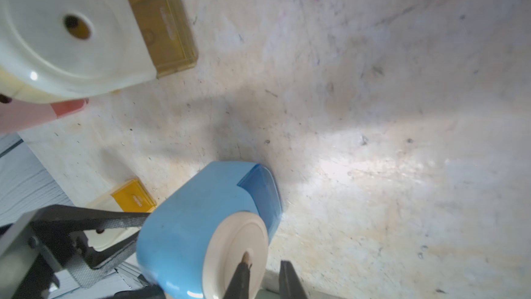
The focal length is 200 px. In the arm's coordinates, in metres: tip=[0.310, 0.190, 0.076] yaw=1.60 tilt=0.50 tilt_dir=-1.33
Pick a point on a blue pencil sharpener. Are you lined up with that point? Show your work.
Blue pencil sharpener: at (217, 219)
Where the gripper would land: (309, 178)
Gap right in the picture ≈ -0.035 m
Gap up in the picture ≈ -0.001 m
Picture right, in the arm's axes = (cos(yaw), sin(yaw)) = (cos(1.60), sin(1.60)) = (-0.029, 1.000)
Picture up, in the arm's axes = (-sin(yaw), cos(yaw)) = (-1.000, -0.029)
Move = gap right × picture right + gap up × picture up = -0.035 × (-0.029, 1.000) + (-0.001) × (-1.000, -0.029) = (0.002, -0.035) m
Target = tip + move = (0.310, 0.190) + (0.002, -0.035) = (0.312, 0.155) m
Distance to move = √(0.002² + (-0.035)²) = 0.035 m
Lined up (within 0.02 m)? 0.035 ≥ 0.02, so no
